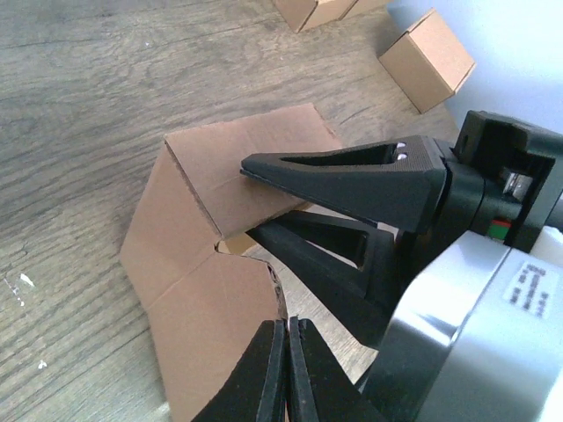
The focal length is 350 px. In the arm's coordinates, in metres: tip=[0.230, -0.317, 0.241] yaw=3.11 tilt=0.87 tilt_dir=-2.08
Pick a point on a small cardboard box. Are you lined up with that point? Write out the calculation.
Small cardboard box: pixel (303, 15)
Spot straight below the gripper: (287, 339)
Offset right in the picture ≈ 0.131 m
Offset up in the picture ≈ 0.375 m
Picture right, in the arm's axes = (cos(yaw), sin(yaw)) = (cos(3.11), sin(3.11)) = (-1.000, 0.032)
Picture up, in the arm's axes = (-sin(yaw), cos(yaw)) = (-0.032, -1.000)
Move = offset right × picture right + offset up × picture up = 0.131 × (-1.000, 0.032) + 0.375 × (-0.032, -1.000) = (-0.143, -0.371) m
Target = tip + move = (0.230, -0.317) + (-0.143, -0.371) = (0.087, -0.688) m
Distance to move = √((-0.143)² + (-0.371)²) = 0.398 m
Lined up (within 0.02 m)? 0.398 ≥ 0.02, so no
